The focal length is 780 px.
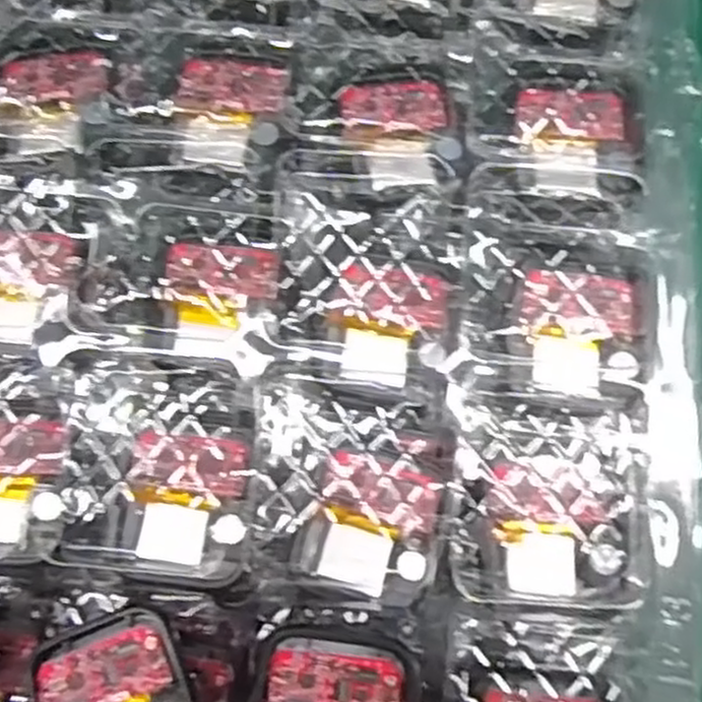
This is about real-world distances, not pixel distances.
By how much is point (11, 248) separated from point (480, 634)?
15.4 cm

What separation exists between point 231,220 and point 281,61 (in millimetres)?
49

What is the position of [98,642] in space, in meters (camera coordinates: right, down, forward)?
(-0.061, 0.069, 0.184)

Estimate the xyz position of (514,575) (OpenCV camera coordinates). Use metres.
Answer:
(0.040, 0.056, 0.207)

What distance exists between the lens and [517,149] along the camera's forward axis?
0.21 meters

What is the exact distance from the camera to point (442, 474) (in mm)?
202

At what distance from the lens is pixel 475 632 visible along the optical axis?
0.20m

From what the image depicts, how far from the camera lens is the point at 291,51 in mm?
212

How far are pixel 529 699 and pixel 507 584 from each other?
2.6 cm

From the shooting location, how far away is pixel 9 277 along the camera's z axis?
0.20 meters

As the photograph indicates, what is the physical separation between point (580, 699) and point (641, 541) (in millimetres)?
41

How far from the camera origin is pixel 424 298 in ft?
0.68

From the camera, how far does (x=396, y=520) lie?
0.652 feet

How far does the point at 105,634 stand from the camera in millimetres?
185

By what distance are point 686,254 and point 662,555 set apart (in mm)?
82

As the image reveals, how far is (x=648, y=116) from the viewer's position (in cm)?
23.1

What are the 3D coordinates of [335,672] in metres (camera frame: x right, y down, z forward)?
(-0.005, 0.074, 0.185)

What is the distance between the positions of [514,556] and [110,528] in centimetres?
10.3
